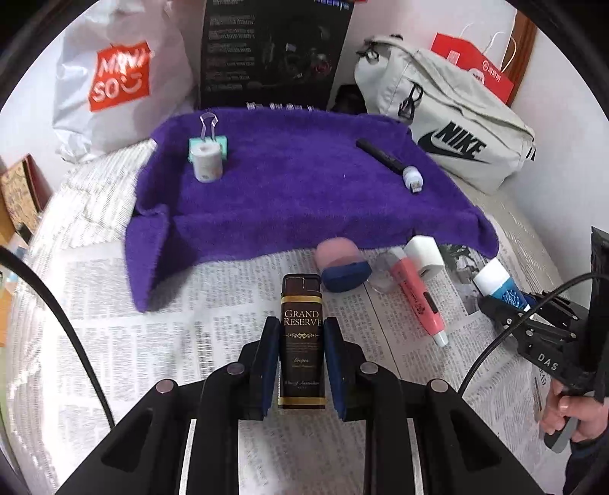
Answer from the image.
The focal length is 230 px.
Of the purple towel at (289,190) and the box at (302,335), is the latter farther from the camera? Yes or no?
no
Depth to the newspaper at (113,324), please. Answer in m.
0.119m
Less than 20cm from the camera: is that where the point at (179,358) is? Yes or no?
yes
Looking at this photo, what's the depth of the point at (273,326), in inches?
4.2in
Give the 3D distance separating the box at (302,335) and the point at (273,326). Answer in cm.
1.7cm
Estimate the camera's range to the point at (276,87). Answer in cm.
28.0cm
